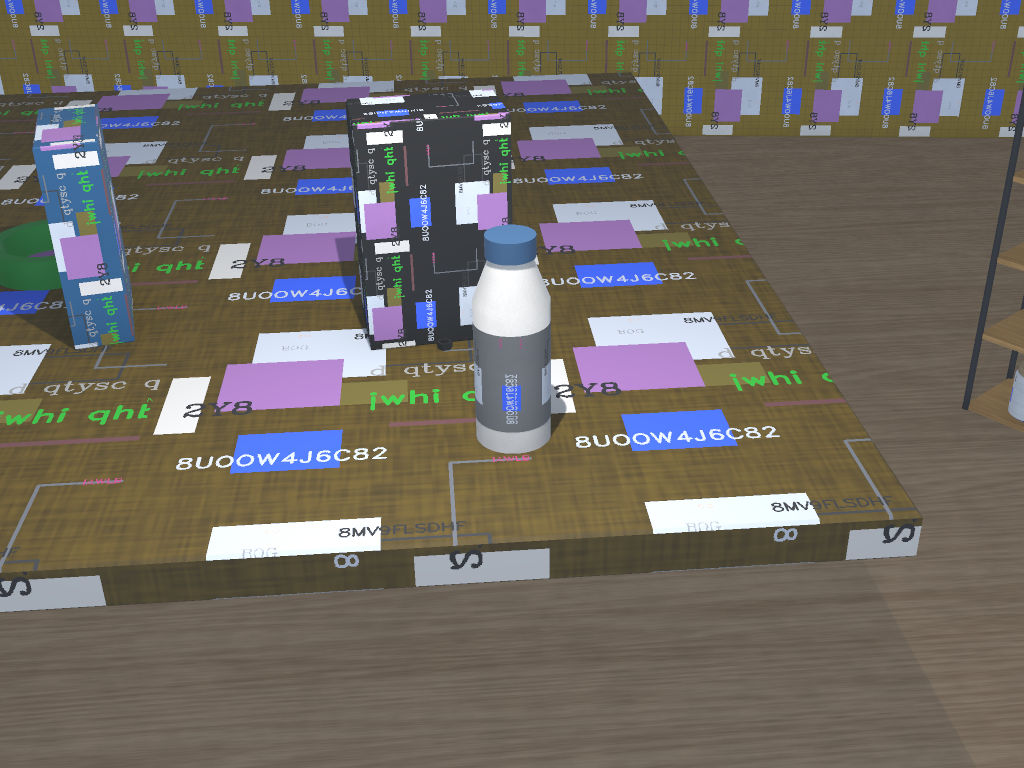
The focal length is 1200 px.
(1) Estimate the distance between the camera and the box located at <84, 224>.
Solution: Approximately 0.818 m
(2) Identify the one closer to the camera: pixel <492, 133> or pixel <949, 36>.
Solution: Pixel <492, 133>
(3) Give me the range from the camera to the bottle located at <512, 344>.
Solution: Approximately 0.691 m
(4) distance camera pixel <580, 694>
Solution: Approximately 1.760 m
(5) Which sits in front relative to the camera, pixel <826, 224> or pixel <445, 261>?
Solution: Pixel <445, 261>
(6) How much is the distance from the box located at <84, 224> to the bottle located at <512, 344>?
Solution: Approximately 0.331 m
